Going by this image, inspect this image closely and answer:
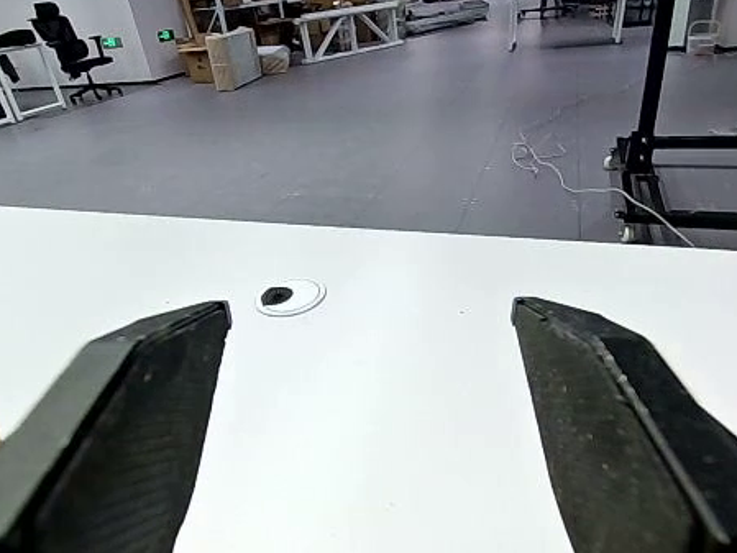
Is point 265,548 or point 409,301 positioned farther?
point 409,301

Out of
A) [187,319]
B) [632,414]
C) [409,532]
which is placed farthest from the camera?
[409,532]

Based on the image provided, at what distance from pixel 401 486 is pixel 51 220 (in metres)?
0.60

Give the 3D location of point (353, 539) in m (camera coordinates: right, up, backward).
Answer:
(-0.007, -0.123, -0.230)

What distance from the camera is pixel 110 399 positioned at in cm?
6.0

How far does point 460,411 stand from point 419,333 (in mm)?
77

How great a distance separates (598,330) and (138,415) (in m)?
0.07

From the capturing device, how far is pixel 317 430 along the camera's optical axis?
288 mm

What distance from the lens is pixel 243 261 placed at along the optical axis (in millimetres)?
480

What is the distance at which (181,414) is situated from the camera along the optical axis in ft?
0.26

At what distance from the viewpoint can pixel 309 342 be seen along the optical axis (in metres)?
0.36

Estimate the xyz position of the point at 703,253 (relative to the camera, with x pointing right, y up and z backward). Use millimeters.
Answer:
(267, 18, -405)

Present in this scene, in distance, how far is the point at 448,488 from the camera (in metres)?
0.25

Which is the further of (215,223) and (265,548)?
(215,223)

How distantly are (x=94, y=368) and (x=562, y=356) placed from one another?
0.07 m

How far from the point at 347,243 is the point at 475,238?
0.12 m

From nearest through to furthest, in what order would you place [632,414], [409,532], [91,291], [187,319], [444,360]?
[632,414], [187,319], [409,532], [444,360], [91,291]

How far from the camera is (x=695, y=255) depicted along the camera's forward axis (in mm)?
406

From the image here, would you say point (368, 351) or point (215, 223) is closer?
point (368, 351)

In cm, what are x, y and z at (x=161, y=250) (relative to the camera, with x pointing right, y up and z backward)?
(-21.9, 2.8, -52.2)

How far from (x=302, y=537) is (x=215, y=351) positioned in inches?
6.95

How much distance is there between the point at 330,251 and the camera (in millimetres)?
481

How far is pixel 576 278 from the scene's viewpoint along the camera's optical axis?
0.40 m
